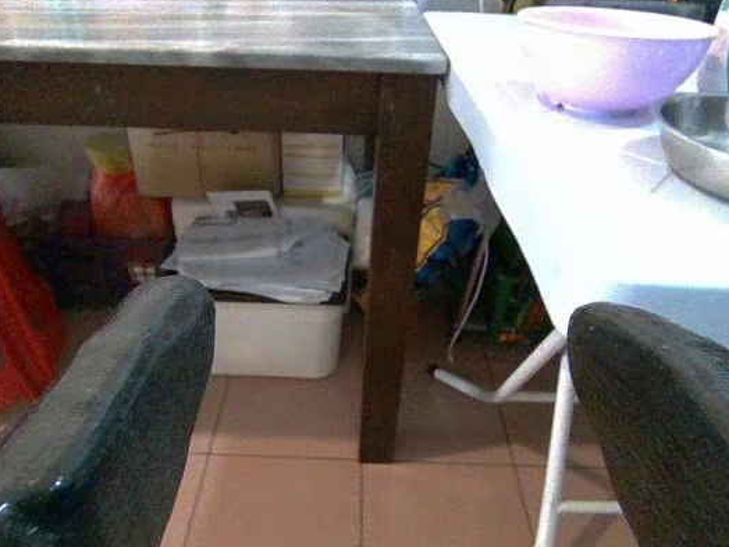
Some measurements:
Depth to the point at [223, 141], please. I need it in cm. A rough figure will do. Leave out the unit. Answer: 113
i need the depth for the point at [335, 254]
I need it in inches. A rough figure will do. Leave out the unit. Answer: 44
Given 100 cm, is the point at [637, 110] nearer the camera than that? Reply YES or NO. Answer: YES
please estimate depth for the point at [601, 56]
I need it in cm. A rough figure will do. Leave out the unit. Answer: 39
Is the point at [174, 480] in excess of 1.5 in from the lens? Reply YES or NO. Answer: YES
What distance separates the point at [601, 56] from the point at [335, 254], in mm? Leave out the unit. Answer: 762
